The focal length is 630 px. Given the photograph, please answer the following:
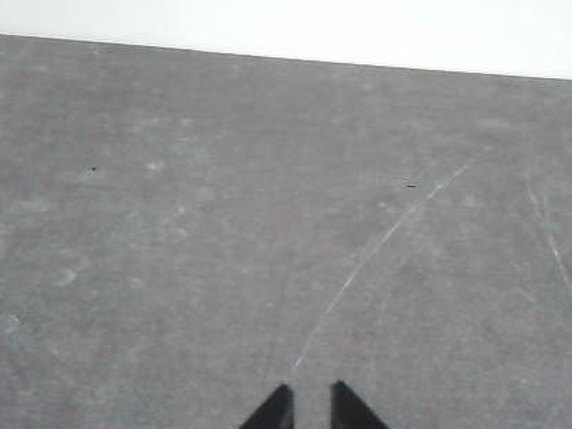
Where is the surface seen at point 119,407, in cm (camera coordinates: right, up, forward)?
(-7.0, -8.1, 26.4)

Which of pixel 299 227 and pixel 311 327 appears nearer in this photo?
pixel 311 327

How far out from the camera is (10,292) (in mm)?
324

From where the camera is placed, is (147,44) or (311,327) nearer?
(311,327)

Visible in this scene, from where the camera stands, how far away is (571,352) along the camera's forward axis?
0.321 meters

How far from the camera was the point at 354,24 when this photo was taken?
0.678 m

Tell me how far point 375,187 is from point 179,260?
16.9cm

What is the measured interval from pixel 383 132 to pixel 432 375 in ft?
0.981

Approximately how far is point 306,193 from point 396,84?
10.98 inches

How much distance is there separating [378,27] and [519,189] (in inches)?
10.97

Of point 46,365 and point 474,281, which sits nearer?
point 46,365

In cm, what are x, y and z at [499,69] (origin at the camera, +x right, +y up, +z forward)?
(24.0, 16.3, 71.3)

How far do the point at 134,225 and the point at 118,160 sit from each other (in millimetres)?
91

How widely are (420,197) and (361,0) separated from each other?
297 millimetres

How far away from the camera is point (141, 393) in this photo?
0.272 meters

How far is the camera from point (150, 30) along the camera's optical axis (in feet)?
2.222

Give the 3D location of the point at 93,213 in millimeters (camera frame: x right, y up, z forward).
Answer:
(-119, 1, 395)

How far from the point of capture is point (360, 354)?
0.306 m

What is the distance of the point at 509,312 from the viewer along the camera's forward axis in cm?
34.6

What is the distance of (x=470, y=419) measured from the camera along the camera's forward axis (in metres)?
0.275

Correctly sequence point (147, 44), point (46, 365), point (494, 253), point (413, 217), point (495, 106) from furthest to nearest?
point (147, 44) → point (495, 106) → point (413, 217) → point (494, 253) → point (46, 365)

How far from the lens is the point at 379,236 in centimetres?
40.3

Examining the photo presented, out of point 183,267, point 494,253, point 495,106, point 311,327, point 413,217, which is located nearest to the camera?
point 311,327
